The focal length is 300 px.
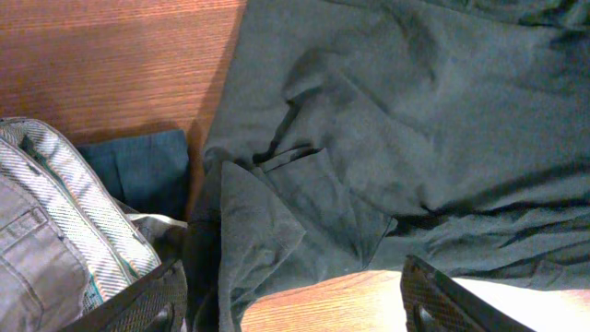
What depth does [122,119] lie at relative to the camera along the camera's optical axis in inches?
10.64

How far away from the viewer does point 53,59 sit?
10.64 inches

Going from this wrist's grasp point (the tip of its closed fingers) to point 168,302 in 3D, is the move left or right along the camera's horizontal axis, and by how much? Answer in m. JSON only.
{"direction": "left", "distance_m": 0.035}

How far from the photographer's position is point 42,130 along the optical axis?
21.5 cm

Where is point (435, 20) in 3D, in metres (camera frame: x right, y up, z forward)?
(0.134, 0.140, 0.285)

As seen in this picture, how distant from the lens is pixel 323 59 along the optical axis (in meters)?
0.279

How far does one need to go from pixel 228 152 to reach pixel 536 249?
0.301m

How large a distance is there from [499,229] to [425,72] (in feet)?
0.537

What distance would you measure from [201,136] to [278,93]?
8.1 cm

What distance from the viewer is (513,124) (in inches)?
11.17

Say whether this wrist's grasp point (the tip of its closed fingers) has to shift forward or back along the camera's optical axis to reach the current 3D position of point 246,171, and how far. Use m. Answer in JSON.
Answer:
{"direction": "forward", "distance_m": 0.153}

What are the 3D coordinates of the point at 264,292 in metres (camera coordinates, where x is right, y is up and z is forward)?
(-0.027, -0.108, 0.255)

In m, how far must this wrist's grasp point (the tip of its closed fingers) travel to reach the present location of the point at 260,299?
0.196

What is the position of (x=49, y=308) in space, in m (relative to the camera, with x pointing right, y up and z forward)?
(-0.154, -0.088, 0.184)

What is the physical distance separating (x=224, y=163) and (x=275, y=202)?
54mm

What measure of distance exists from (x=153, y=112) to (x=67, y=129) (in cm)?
7.8

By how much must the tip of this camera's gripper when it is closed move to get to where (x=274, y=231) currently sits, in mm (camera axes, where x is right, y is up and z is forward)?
(-17, -18, 147)

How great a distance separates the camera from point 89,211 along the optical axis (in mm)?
207

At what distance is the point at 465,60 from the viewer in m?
0.284

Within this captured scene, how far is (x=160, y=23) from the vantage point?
0.275 m

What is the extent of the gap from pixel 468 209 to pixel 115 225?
0.298 meters

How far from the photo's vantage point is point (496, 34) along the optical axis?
0.286 meters
